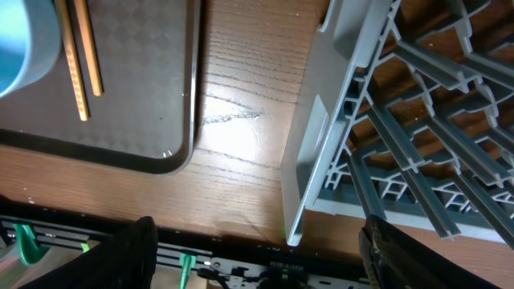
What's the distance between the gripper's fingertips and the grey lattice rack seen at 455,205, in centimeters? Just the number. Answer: 28
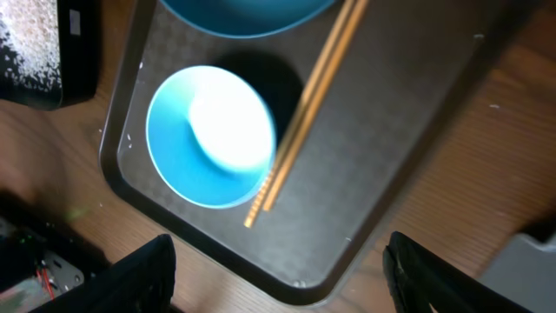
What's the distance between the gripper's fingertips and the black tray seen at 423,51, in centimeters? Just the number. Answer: 20
